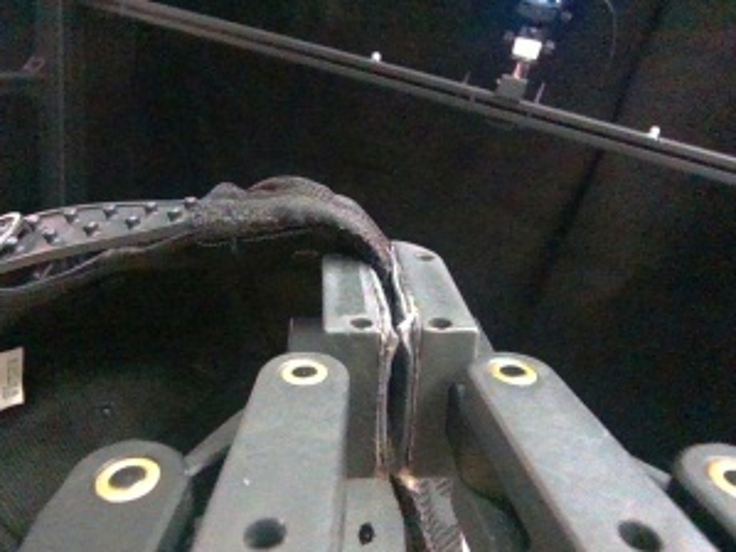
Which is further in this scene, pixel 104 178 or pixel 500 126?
pixel 104 178

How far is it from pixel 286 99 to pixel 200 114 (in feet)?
0.763

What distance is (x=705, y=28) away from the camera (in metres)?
0.917

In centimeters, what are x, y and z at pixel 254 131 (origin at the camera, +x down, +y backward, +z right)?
(-33.2, -121.2, -26.2)

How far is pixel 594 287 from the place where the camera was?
1087 millimetres

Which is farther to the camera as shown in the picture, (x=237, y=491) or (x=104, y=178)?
(x=104, y=178)

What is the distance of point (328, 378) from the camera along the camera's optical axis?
0.240 feet

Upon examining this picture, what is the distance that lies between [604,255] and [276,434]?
110.3 centimetres

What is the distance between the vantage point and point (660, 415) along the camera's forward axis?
1.128m

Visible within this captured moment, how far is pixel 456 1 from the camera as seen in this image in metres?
1.007

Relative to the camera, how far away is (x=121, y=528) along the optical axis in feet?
0.163

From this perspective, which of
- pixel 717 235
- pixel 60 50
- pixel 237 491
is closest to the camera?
pixel 237 491

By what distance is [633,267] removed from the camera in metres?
1.052

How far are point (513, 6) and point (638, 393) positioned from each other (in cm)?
79.4

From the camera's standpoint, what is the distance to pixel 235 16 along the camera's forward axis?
1144 millimetres

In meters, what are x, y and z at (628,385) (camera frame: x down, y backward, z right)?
(0.223, -1.129, 0.529)

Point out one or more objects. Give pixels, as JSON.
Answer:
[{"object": "studded adjuster strap", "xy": [102, 223]}]

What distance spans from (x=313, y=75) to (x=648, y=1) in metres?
0.622
